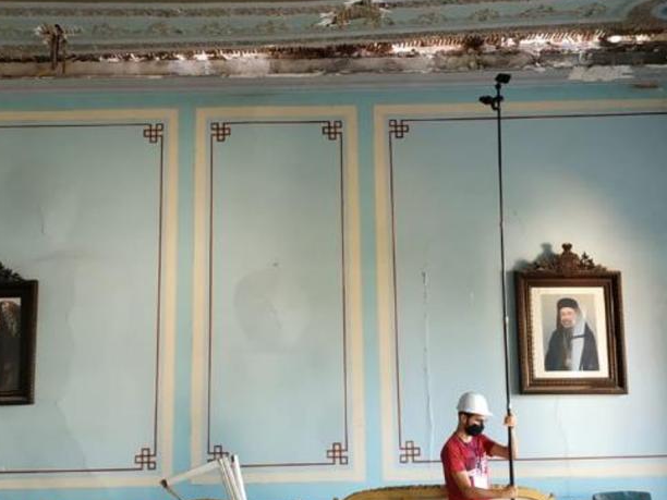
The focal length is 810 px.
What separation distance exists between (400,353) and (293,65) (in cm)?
208

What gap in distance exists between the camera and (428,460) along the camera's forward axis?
5.20 metres

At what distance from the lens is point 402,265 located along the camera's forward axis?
5478 millimetres

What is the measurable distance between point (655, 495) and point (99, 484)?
3561 millimetres

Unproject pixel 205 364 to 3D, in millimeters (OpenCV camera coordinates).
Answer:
(-839, 749, 5225)

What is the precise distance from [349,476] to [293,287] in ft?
4.22

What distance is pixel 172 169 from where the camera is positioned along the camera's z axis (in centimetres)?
553

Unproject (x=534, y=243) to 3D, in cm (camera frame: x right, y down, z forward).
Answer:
(134, -4, 559)

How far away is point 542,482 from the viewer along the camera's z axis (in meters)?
5.21

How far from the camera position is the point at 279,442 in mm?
5144

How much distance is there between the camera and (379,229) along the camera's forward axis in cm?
552

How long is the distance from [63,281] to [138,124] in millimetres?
1200

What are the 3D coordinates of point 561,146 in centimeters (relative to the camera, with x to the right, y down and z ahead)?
(155, -70, 577)

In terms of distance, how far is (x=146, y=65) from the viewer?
5565 mm

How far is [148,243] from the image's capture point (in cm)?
539

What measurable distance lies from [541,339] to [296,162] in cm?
201

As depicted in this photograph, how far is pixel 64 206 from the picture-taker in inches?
213

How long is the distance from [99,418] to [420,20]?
128 inches
